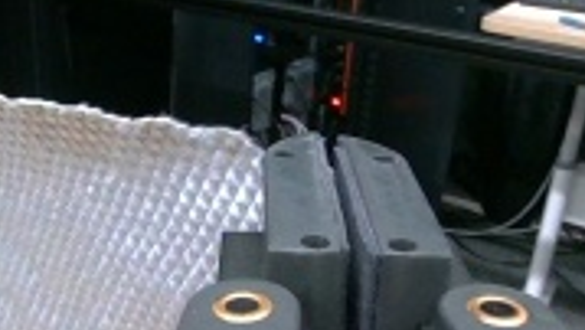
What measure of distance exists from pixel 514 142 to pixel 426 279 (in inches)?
76.64

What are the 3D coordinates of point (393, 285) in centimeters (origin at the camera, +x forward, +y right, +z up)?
(7.8, 1.1, -1.3)

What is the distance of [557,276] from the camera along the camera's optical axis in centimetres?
183.2

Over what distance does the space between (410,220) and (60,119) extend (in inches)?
4.18

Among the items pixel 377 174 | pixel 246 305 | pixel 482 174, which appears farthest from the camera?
pixel 482 174

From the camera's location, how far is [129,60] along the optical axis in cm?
162.7

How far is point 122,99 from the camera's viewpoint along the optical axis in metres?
1.654

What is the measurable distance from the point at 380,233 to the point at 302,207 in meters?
0.012

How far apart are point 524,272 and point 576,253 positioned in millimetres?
208

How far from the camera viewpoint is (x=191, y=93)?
1579mm

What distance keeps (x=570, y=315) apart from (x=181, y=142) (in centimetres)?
171.1

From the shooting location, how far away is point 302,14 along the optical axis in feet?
3.744

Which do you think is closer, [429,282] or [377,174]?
[429,282]

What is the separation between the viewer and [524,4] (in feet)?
4.187

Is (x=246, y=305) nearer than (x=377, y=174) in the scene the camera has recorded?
Yes

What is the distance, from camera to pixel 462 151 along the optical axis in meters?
2.036

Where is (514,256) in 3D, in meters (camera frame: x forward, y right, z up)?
(1.900, 0.588, -0.243)

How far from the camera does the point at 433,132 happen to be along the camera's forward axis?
62.96 inches

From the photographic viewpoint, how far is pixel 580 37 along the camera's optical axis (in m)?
1.069

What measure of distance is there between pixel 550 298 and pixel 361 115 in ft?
2.377

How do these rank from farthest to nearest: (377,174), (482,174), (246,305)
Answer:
(482,174), (377,174), (246,305)

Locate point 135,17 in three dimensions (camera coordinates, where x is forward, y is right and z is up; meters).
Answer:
(1.610, -0.358, 0.335)
